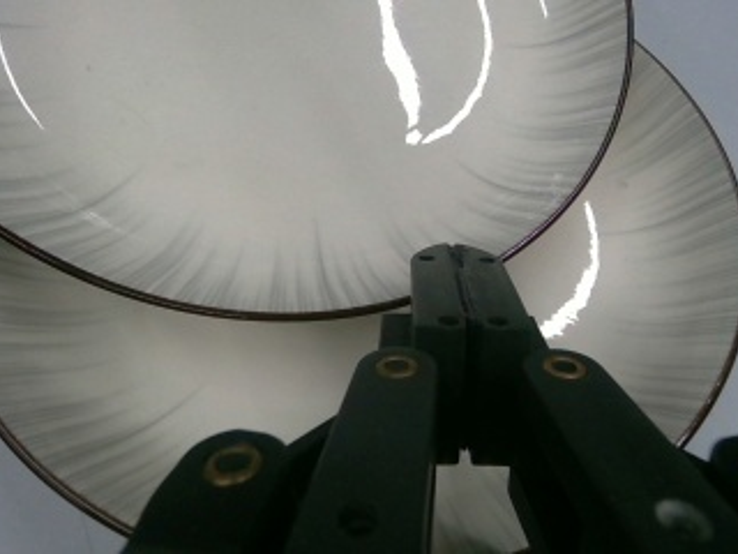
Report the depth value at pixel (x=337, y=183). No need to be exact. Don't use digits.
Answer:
Fourteen centimetres
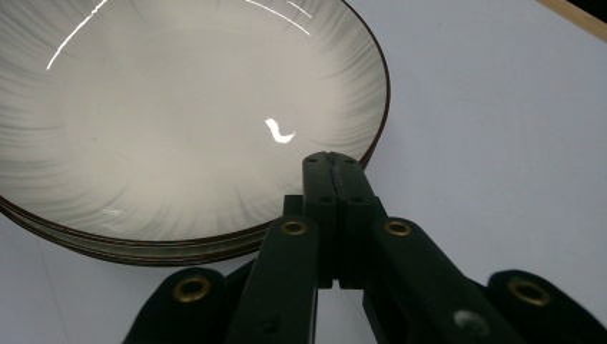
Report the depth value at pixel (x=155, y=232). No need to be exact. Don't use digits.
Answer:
Twelve centimetres
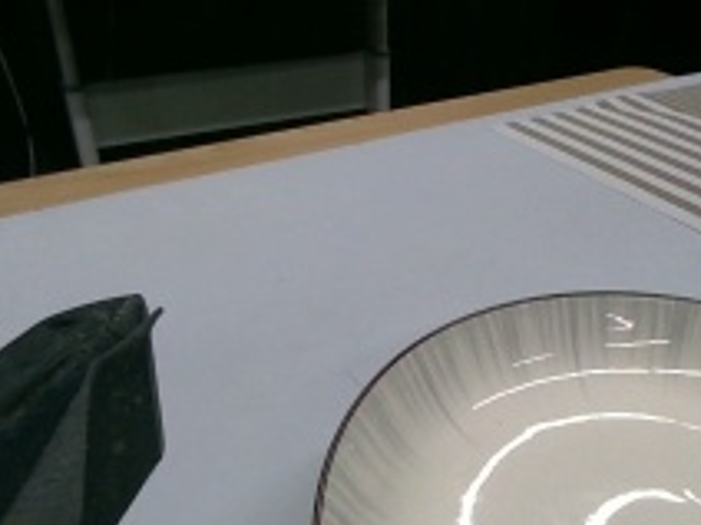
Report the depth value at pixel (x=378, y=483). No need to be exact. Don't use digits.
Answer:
Nineteen centimetres
